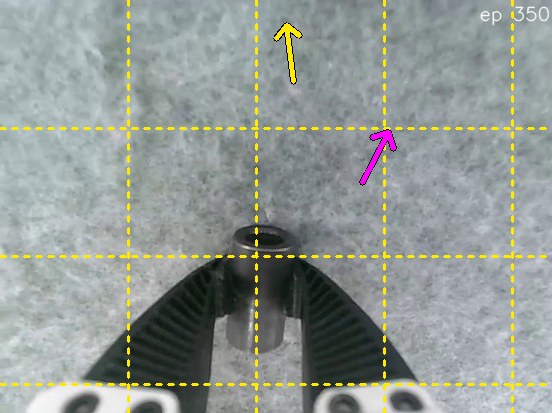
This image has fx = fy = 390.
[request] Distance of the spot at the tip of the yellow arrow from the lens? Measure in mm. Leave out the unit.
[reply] 98
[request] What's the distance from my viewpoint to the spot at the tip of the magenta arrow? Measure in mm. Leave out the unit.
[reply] 107
